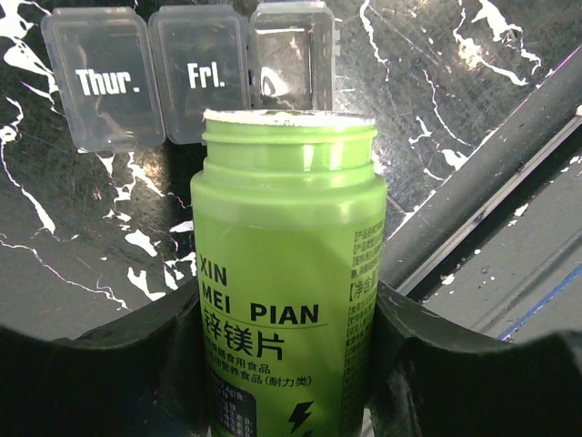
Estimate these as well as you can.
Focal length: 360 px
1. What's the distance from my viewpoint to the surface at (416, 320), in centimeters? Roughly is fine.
8
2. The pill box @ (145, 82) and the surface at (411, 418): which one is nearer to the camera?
surface at (411, 418)
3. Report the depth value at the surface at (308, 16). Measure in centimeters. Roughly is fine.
12
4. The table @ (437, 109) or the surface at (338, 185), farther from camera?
table @ (437, 109)
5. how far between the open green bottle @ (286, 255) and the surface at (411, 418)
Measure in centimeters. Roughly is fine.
4
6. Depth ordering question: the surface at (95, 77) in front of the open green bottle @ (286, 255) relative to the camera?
No.
